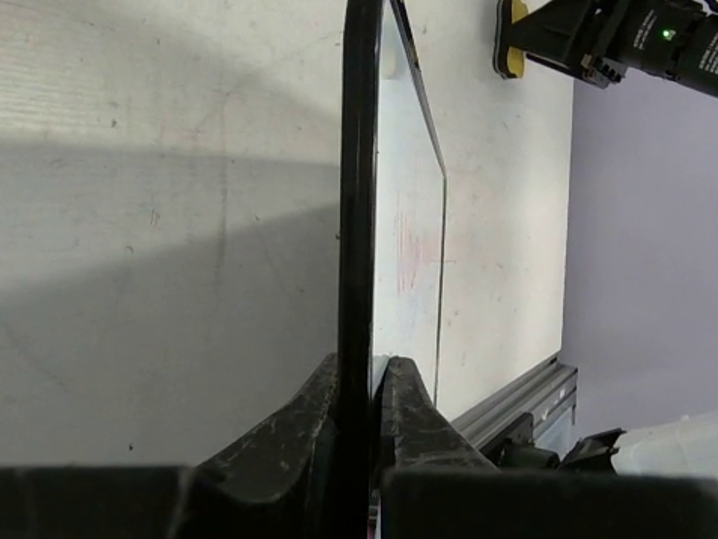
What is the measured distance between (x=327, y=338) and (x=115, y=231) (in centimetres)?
16.6

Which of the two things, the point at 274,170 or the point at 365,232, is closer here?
the point at 365,232

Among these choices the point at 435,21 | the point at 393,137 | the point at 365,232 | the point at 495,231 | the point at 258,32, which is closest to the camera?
the point at 365,232

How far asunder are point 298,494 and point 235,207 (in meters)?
0.273

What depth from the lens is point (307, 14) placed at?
14.28 inches

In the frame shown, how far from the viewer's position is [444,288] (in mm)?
525

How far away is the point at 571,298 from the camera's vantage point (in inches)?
34.01

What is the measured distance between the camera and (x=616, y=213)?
2.663 ft

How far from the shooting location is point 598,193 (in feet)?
2.699

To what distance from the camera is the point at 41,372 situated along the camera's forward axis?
24.8 cm

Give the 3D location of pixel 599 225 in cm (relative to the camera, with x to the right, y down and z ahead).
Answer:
(34.3, -6.3, 82.7)

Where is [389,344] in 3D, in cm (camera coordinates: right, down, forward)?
(0.7, 1.7, 13.4)

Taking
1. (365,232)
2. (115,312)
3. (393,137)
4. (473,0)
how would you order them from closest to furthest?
(365,232) → (393,137) → (115,312) → (473,0)

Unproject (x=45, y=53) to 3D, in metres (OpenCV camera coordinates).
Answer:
(-0.124, -0.085, 0.244)

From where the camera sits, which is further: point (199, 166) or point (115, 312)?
point (199, 166)

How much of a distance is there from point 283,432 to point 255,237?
0.833 ft

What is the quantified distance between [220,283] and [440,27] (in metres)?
0.297

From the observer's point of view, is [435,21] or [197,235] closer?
[197,235]

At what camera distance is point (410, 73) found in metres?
0.159

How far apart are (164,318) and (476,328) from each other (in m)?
0.361

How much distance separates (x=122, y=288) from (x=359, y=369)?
204mm

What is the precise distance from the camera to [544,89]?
2.258 ft

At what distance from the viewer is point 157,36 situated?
28.3cm
